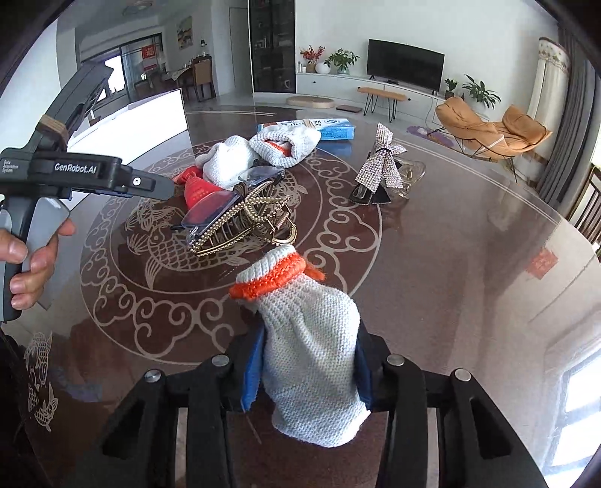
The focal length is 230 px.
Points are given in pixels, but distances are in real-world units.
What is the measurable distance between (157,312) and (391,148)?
0.818 ft

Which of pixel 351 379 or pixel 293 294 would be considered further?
pixel 293 294

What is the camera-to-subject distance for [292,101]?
94.19 inches

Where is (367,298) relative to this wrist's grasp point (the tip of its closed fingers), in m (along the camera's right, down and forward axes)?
(0.042, -0.008, 0.023)

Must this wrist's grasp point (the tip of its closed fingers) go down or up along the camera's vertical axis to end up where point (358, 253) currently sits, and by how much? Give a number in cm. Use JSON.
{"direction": "up", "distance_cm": 4.0}

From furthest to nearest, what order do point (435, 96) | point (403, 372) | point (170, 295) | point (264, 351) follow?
point (435, 96)
point (170, 295)
point (264, 351)
point (403, 372)

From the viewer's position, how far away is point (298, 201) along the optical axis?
22.5cm

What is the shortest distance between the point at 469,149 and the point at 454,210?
1573 millimetres

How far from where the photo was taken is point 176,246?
18.6 centimetres

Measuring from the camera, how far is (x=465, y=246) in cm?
18.1

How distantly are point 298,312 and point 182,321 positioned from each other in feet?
0.299

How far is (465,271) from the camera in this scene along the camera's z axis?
16.2 centimetres

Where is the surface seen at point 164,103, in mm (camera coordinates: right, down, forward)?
(-310, -341, 357)

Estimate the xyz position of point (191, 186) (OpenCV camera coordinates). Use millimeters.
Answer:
(-109, -69, 198)

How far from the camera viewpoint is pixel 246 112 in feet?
1.617

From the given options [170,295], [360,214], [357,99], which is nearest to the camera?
[170,295]

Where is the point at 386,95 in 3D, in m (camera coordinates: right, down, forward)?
(0.886, -1.747, 1.925)

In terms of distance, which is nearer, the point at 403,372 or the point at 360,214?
the point at 403,372

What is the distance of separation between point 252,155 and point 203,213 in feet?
0.345

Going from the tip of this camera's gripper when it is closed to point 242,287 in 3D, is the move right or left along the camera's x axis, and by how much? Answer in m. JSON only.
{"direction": "left", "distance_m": 0.032}

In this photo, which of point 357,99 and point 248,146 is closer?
point 248,146

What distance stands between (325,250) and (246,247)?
64mm

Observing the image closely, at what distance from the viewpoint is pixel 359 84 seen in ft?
6.840

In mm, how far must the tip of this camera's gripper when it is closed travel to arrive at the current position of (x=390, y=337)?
55

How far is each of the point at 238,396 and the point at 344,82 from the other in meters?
3.057

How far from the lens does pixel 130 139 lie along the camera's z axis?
1.101 feet

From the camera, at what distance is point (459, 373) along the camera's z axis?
64 mm
